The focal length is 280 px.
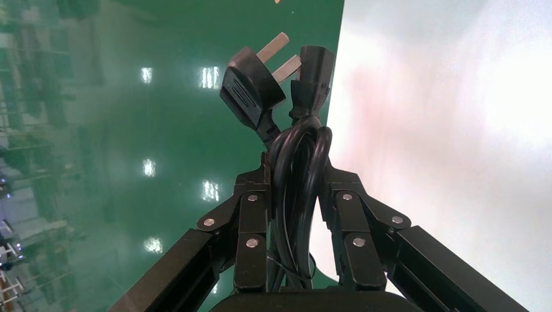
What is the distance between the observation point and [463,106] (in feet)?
1.654

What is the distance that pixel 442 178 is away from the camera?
21.36 inches

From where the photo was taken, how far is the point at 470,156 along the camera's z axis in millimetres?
514

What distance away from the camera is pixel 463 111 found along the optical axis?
0.506 metres

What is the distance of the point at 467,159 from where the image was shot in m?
0.517

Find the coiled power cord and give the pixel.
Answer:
[295,156]

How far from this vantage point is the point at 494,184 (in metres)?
0.504
